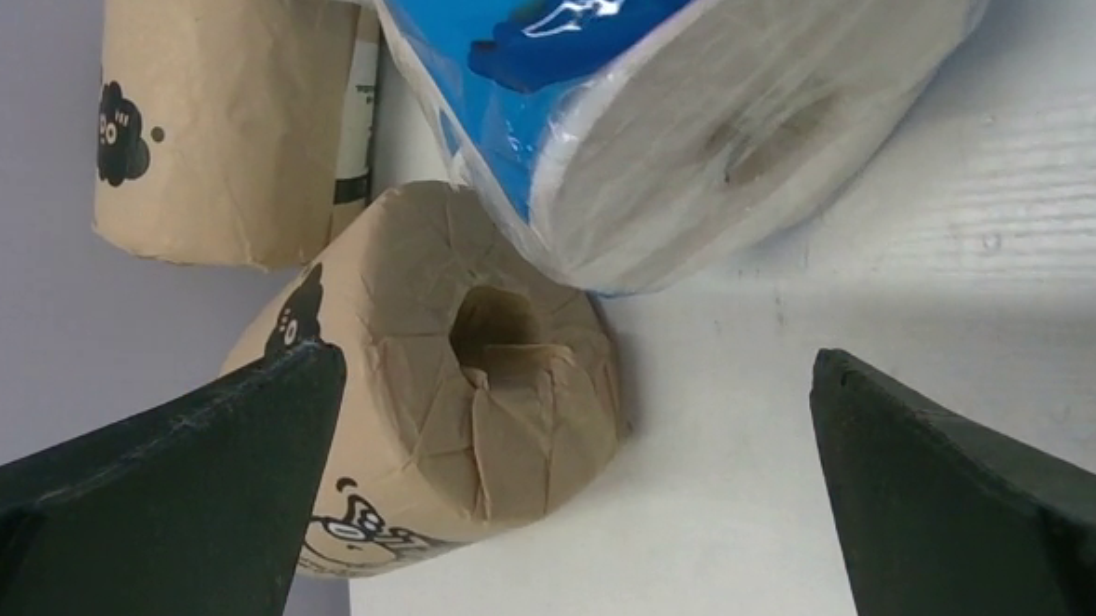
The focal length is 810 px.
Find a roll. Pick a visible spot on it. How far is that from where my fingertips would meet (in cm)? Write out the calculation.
Where the fingertips would meet: pixel (572, 362), depth ≈ 14.9 cm
Roll: pixel (481, 419), depth ≈ 23.0 cm
Ahead = object depth − fingertip depth = 23.0 − 14.9 = 8.1 cm
Right of the fingertips ≈ -2.9 cm
Down from the fingertips ≈ 2.6 cm
Total distance = √(ahead² + right² + down²) = √(8.1² + (-2.9)² + 2.6²) = 9.0 cm
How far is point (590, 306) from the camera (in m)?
0.281
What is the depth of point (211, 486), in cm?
10.1
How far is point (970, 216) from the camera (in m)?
0.200
